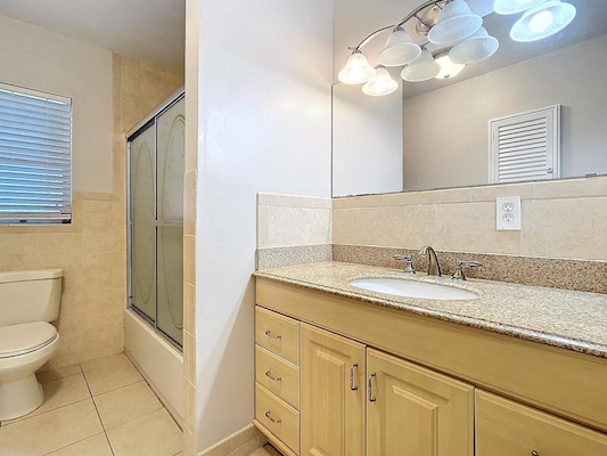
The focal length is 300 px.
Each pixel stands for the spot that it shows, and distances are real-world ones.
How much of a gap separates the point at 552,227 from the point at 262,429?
54.9 inches

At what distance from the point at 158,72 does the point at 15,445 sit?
260 centimetres

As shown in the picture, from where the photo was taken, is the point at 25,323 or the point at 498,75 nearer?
the point at 498,75

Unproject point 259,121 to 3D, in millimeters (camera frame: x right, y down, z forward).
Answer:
(-212, -507, 1390)

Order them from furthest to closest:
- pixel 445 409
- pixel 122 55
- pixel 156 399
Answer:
pixel 122 55, pixel 156 399, pixel 445 409

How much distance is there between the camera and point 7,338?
164 centimetres

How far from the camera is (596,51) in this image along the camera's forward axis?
967 mm

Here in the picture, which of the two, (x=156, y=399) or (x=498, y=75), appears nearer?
(x=498, y=75)

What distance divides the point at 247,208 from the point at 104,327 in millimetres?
1771

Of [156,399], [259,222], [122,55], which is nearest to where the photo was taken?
[259,222]

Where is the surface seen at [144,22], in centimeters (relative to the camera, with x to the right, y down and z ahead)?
(-107, -139, 194)

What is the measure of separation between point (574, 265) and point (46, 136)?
2.96 metres

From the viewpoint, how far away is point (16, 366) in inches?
59.5

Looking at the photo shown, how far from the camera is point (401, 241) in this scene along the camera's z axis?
141cm

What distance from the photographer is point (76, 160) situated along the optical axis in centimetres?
212

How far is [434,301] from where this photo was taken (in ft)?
2.77

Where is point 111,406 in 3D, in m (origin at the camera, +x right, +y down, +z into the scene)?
(-1.10, 1.01, 1.71)

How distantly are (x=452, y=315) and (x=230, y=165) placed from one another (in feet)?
3.29

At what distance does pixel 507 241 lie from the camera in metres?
1.11

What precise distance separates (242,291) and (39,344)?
1.22 meters

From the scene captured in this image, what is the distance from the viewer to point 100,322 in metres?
2.25

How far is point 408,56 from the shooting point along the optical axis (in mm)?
1359
